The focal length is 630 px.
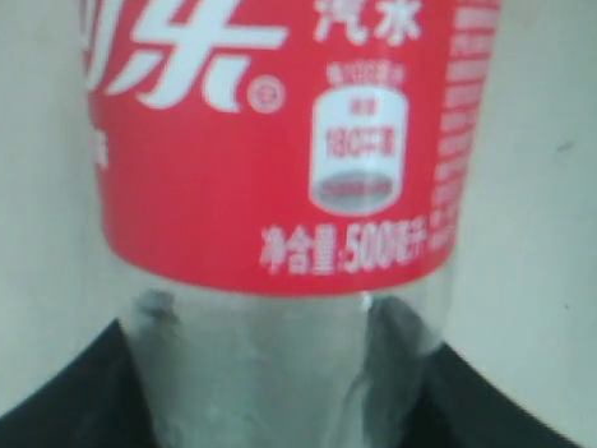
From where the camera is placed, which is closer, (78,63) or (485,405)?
(485,405)

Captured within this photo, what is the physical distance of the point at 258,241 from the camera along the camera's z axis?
0.069 metres

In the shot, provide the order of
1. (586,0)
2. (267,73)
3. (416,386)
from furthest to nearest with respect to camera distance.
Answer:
1. (586,0)
2. (416,386)
3. (267,73)

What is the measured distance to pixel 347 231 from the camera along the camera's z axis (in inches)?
2.77

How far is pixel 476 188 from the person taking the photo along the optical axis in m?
0.131

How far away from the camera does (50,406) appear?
77mm

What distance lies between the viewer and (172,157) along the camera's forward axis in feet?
0.226

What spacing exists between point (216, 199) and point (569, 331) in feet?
0.337

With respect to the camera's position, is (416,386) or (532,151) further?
(532,151)

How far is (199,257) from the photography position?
0.233ft

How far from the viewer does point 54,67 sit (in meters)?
0.122

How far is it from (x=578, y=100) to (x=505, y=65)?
16mm

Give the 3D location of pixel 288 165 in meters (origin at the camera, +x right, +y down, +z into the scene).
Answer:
(-0.001, -0.006, 0.067)

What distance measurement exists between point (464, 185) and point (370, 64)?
70 mm

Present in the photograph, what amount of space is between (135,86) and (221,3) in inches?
0.55

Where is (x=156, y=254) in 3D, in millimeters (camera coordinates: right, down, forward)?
(-17, 4, 73)

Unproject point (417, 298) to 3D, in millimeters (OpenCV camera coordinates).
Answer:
(26, 16, 139)

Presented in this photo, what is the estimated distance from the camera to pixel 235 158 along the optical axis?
0.067 meters

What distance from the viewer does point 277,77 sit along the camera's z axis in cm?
6.4

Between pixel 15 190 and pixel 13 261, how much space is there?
0.016 meters

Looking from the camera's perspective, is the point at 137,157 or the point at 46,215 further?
the point at 46,215

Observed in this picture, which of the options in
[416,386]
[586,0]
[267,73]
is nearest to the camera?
[267,73]

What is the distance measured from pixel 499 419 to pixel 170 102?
54mm
